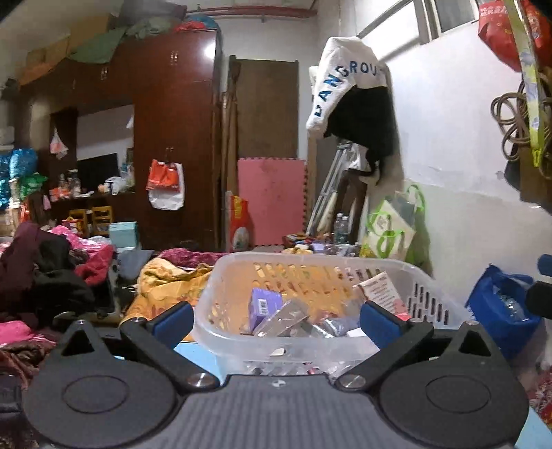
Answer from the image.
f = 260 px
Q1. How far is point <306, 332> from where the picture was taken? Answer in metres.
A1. 0.28

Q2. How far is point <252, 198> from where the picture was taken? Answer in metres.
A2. 2.72

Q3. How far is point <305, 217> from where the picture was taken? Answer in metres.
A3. 2.83

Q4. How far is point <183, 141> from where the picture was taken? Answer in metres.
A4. 2.10

